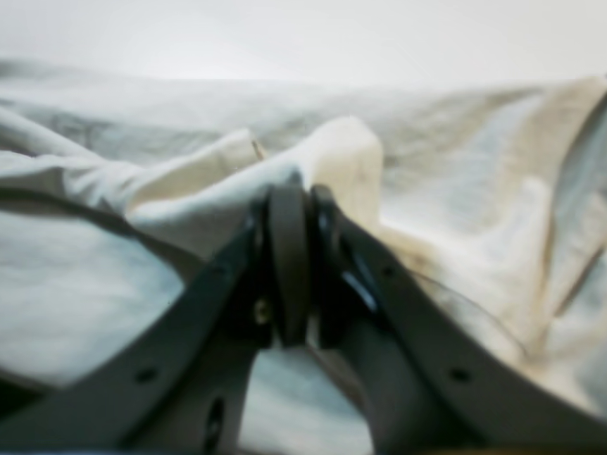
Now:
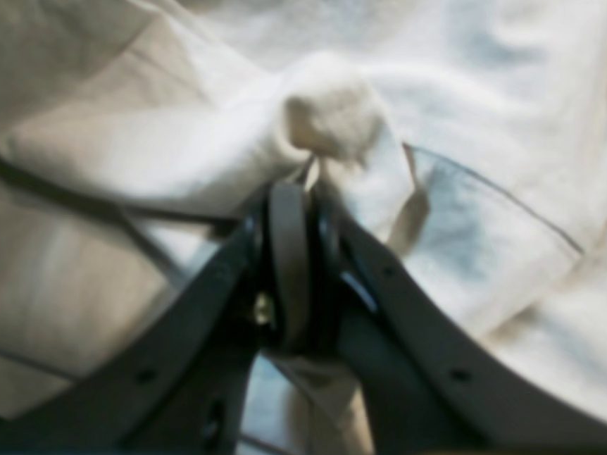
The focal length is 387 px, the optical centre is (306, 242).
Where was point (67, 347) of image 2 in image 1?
hidden
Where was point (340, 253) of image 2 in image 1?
on the gripper
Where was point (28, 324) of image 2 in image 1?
hidden
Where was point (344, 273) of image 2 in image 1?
on the gripper
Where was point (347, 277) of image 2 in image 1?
on the gripper
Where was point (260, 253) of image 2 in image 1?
on the gripper
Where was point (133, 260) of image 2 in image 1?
hidden
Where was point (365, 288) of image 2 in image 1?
on the gripper
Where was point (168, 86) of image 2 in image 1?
hidden
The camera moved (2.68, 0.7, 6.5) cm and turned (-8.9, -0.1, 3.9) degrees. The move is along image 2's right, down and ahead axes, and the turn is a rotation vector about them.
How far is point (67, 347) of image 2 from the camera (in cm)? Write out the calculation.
Match in image 1: hidden, so can't triangulate
Depth ≈ 12.1 cm
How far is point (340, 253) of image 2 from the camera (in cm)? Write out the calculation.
Match in image 1: it moves with the camera, so can't triangulate
Depth ≈ 9.3 cm
